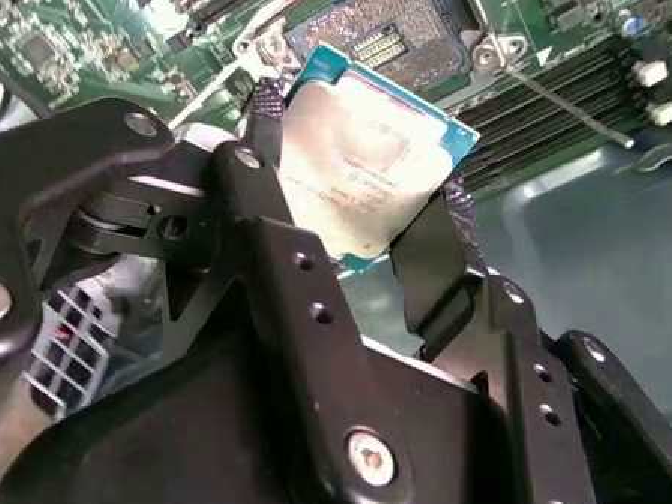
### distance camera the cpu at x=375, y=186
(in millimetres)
148 mm

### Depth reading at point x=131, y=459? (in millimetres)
57 mm

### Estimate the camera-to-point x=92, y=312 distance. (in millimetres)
326 mm

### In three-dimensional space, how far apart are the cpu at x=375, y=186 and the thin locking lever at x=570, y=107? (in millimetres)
145 mm

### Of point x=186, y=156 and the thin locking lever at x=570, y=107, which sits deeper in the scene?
the thin locking lever at x=570, y=107

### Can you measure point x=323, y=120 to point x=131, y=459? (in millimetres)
96 mm

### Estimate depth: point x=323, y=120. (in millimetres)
137 mm

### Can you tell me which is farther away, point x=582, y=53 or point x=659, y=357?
point x=582, y=53

